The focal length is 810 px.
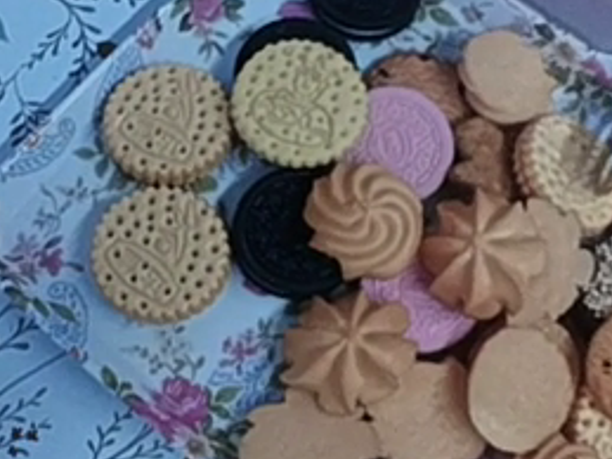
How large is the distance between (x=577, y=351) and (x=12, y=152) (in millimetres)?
210

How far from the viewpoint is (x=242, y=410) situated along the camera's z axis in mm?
266

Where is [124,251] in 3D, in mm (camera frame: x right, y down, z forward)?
(-61, 8, 266)

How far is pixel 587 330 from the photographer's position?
0.275m

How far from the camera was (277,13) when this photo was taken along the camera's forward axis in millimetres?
312

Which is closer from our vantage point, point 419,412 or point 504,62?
point 419,412

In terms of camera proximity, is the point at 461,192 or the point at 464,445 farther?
the point at 461,192

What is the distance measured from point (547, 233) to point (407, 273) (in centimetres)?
5.0

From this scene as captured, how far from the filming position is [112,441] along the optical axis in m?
0.262

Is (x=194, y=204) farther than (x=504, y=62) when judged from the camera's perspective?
No

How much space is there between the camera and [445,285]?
0.864 feet

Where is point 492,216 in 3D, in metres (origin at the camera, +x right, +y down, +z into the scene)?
(0.062, -0.004, 0.263)

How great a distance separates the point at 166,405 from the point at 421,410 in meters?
0.084

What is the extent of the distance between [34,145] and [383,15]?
0.141 meters

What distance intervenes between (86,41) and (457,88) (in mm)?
147

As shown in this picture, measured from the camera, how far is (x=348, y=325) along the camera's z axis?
0.837ft

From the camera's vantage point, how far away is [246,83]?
0.916 feet

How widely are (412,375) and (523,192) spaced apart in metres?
0.075

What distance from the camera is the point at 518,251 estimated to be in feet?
0.853

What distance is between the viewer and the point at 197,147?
279mm

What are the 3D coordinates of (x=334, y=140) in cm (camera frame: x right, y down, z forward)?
(1.0, -3.0, 27.6)
